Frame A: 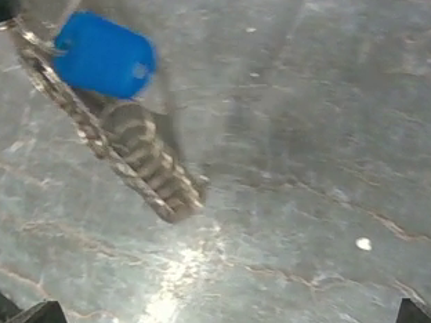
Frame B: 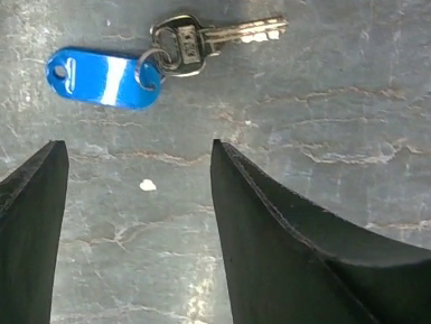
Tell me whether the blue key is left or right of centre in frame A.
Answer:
left
